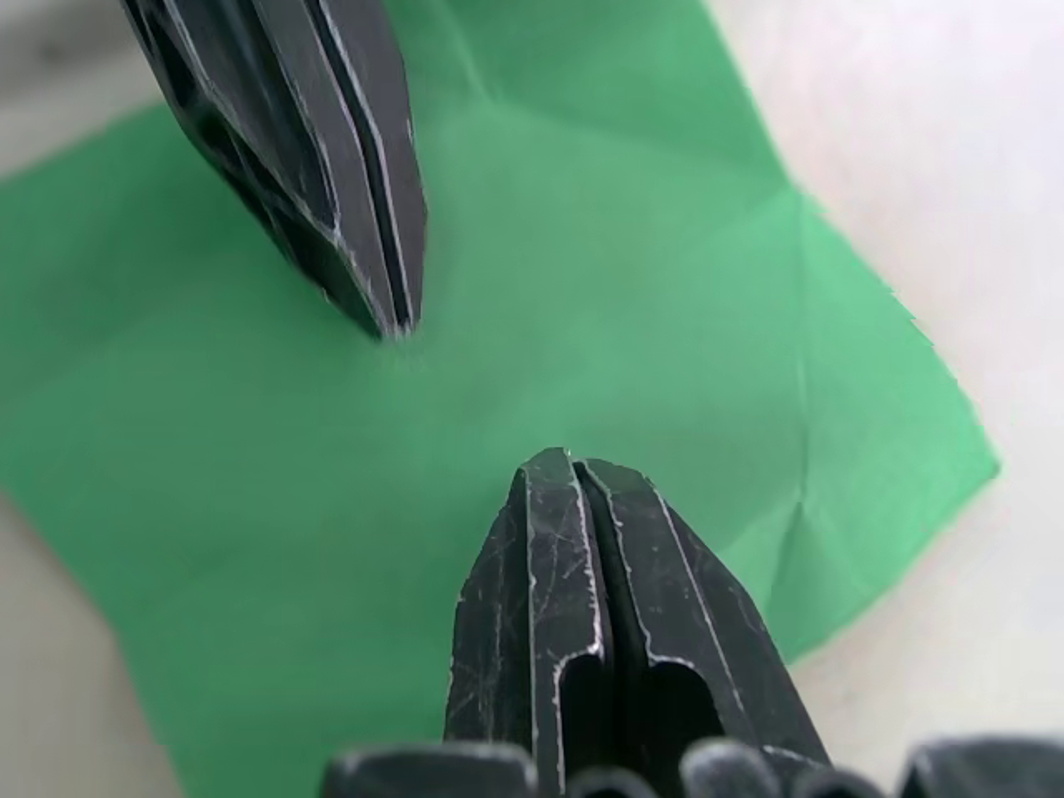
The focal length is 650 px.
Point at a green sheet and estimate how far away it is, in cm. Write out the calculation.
Position in the image: (722, 325)
Endpoints: (68, 564), (825, 224)
Span in the image = sqrt((825 - 68)^2 + (564 - 224)^2) = 830 px
True span: about 15.1 cm
Depth = focal length * true span / span in the image = 650 * 15.1 / 830 = 11.8 cm
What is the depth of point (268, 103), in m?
0.09
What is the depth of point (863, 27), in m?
0.15
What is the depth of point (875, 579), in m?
0.12
